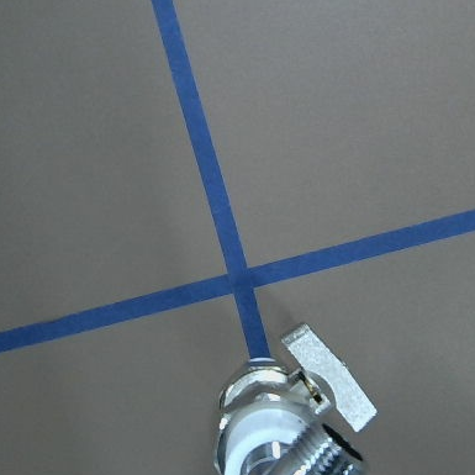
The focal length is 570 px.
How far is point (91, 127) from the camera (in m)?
0.282
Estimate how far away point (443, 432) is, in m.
0.276
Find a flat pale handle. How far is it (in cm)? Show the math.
Position in the image: (330, 374)
Endpoints: (294, 331), (369, 421)
Size in pixels = sqrt((369 - 294)^2 + (421 - 331)^2) = 117 px
True size: about 4.8 cm
Depth = focal length * true size / size in pixels = 570 * 4.8 / 117 = 23.4 cm
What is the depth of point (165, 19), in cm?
28.0
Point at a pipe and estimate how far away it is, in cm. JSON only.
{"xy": [318, 469], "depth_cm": 15.5}
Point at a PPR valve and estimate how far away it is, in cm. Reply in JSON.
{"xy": [253, 421], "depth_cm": 19.3}
